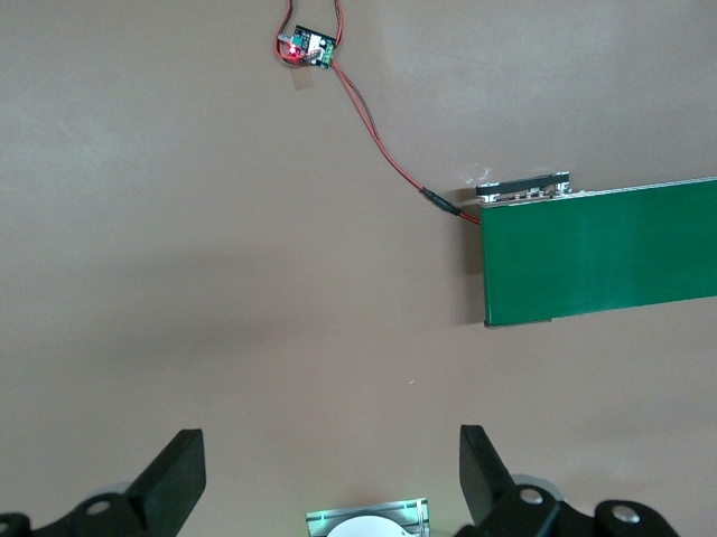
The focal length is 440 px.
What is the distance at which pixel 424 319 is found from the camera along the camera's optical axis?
612mm

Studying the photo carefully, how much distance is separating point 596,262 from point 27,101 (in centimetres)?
71.2

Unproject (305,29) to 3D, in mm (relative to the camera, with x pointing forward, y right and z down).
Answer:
(503, -66, -285)

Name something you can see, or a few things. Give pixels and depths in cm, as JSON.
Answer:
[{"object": "matte green conveyor belt", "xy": [599, 252], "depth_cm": 52.1}, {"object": "bare brown table", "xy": [225, 281], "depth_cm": 58.4}]

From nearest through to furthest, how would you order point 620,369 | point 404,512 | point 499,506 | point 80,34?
point 499,506
point 80,34
point 620,369
point 404,512

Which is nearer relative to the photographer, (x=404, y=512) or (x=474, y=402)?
(x=474, y=402)

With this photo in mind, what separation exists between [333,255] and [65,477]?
0.532 metres

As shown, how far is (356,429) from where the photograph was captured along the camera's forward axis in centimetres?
65.3

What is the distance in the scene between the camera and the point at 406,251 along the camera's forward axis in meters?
0.585

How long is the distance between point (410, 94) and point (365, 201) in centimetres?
14.3

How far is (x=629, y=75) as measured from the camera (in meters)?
0.538

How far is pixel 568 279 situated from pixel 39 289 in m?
0.685

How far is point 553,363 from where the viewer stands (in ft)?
2.095

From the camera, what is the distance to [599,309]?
537 millimetres

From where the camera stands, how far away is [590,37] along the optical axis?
1.722ft

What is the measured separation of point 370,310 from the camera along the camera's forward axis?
60.5cm

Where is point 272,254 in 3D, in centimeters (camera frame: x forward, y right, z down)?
(57.8, -11.9, -2.5)

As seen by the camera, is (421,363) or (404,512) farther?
(404,512)
